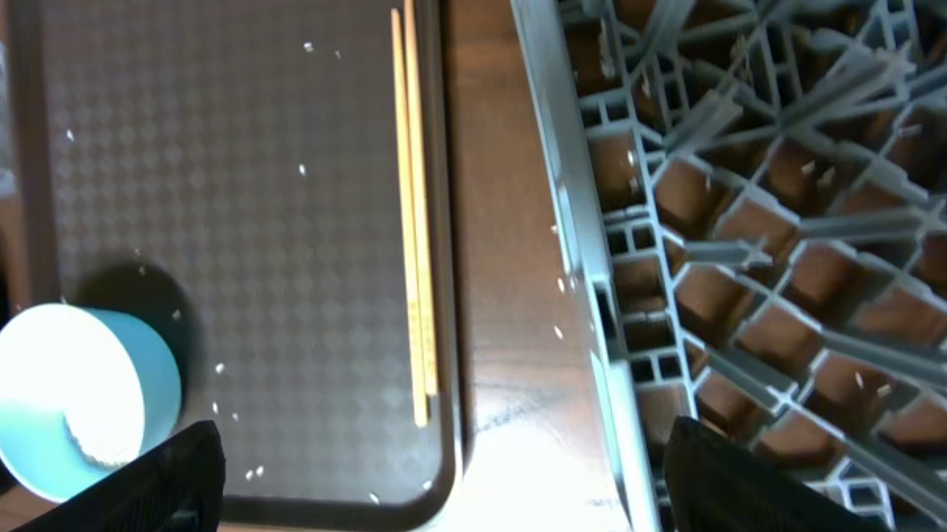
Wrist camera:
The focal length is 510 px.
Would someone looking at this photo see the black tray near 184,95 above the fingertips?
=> yes
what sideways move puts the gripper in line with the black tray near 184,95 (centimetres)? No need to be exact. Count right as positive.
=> -17
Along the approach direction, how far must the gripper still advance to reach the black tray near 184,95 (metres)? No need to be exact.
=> 0.27
